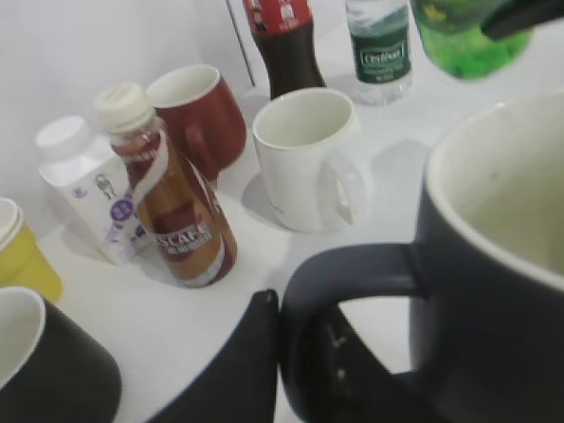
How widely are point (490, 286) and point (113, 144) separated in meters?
0.273

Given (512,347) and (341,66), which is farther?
(341,66)

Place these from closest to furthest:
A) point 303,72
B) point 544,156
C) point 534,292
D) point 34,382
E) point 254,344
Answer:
1. point 534,292
2. point 254,344
3. point 544,156
4. point 34,382
5. point 303,72

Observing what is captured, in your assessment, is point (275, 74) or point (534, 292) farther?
point (275, 74)

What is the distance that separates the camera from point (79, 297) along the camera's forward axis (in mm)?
396

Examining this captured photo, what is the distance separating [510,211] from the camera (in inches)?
4.69

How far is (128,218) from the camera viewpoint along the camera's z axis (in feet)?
1.303

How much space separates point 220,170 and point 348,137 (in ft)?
0.602

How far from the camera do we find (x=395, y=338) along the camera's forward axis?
29.8cm

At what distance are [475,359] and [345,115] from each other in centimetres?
30.7

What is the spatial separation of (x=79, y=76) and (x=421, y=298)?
1.464ft

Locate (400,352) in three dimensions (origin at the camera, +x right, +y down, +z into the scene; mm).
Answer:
(73, 87, 291)

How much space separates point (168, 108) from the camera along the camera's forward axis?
0.433 m

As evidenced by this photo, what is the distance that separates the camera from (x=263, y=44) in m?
0.446

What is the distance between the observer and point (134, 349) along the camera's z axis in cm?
34.2

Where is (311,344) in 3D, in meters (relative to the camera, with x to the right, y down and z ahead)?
(0.006, 0.027, 0.096)

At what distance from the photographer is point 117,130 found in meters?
0.288

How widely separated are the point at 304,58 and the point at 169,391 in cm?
32.4

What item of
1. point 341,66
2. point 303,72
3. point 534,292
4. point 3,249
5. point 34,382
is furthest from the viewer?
point 341,66

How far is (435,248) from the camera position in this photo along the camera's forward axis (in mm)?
81

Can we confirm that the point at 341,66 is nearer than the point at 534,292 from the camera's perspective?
No

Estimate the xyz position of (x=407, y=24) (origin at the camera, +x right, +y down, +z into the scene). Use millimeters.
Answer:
(126, -188, 467)

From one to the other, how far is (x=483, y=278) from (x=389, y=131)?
1.342 ft
